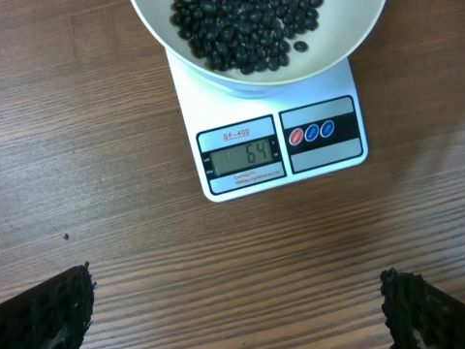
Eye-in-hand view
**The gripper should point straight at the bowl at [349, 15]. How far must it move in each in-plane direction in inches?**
2.9 in right, then 3.0 in up

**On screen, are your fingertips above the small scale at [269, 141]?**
No

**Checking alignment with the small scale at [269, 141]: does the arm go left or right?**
Right

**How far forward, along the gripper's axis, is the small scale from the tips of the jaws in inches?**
7.3 in

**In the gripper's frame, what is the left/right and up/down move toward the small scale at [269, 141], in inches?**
0.8 in right, then 0.8 in down

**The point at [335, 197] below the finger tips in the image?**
No

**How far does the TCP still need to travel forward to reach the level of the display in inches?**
7.1 in

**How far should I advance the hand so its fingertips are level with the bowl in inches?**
7.0 in

